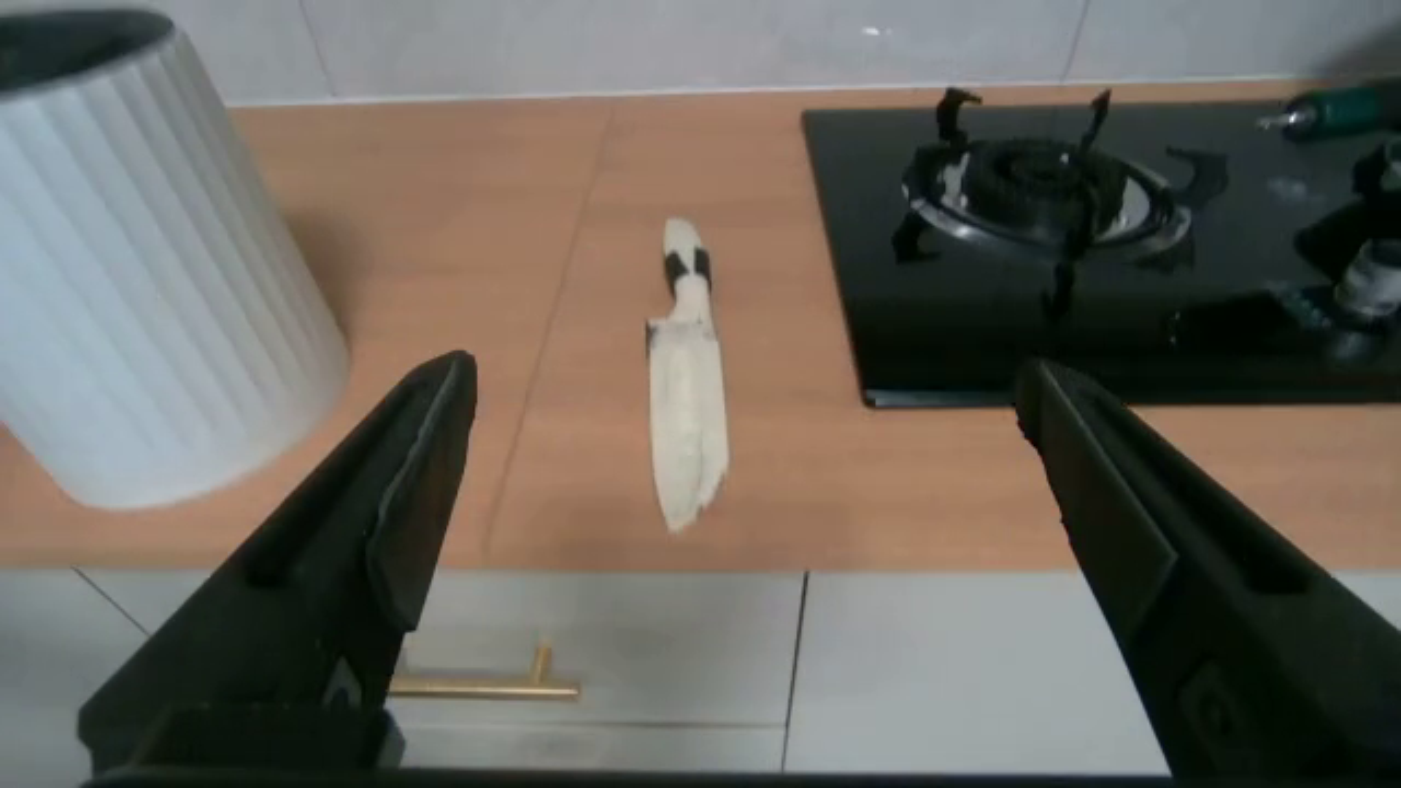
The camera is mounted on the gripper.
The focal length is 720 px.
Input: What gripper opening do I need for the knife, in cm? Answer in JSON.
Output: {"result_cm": 4.3}
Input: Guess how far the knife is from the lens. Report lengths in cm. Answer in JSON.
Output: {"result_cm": 40.5}
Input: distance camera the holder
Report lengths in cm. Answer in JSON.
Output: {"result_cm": 30.7}
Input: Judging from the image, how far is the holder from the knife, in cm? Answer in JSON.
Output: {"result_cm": 25.7}
